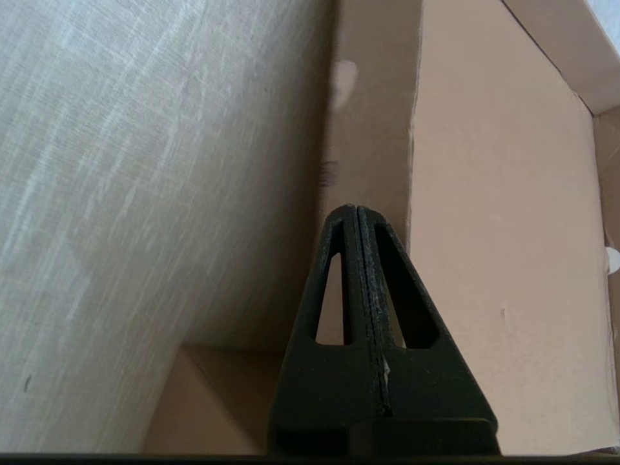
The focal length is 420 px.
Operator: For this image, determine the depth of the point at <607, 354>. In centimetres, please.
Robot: The distance from the camera to the point at <607, 354> is 31.0 centimetres.
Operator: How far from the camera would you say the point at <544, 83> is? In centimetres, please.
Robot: The range from the camera to the point at <544, 83> is 27.5 centimetres.
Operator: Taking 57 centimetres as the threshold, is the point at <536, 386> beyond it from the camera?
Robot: Nope.
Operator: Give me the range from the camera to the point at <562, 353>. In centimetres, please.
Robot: Measured from the camera, the point at <562, 353> is 26.8 centimetres away.
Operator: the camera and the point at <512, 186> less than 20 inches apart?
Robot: Yep.
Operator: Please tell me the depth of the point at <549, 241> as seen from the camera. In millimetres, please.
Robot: The point at <549, 241> is at a depth of 269 millimetres.
